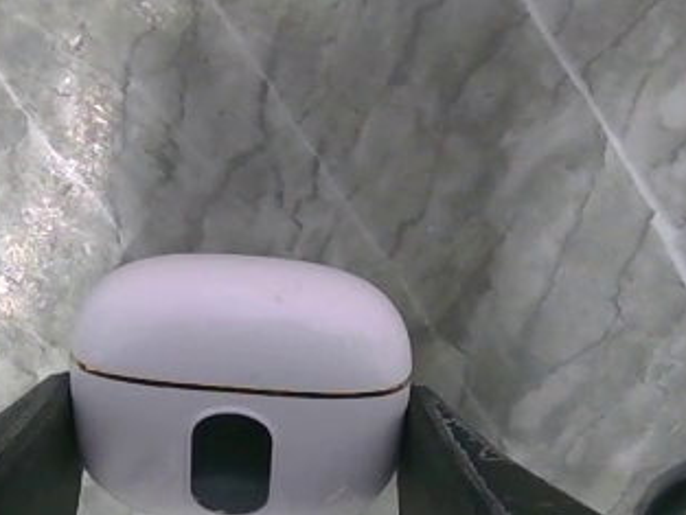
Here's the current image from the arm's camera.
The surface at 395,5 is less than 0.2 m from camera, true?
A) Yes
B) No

A

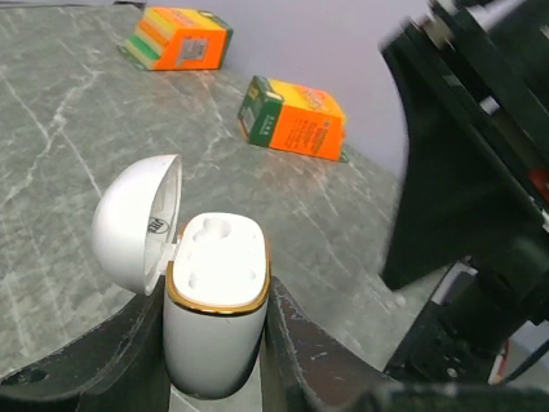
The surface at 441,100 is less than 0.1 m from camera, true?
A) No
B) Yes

A

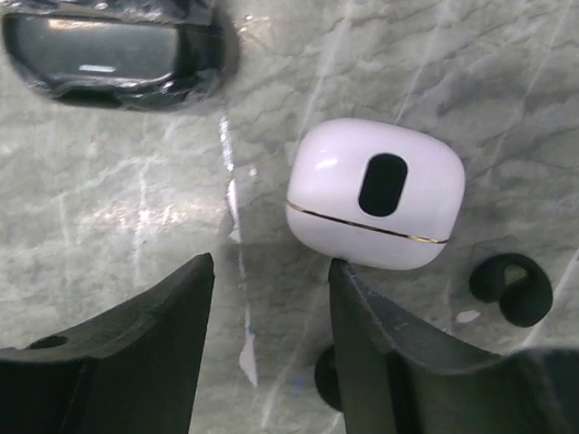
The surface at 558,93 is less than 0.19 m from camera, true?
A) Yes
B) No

A

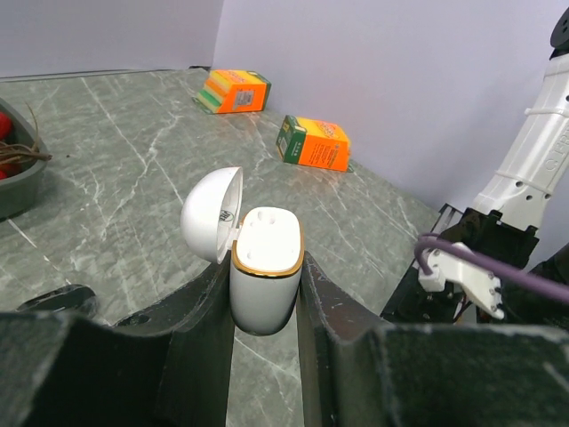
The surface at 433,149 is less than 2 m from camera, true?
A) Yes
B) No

A

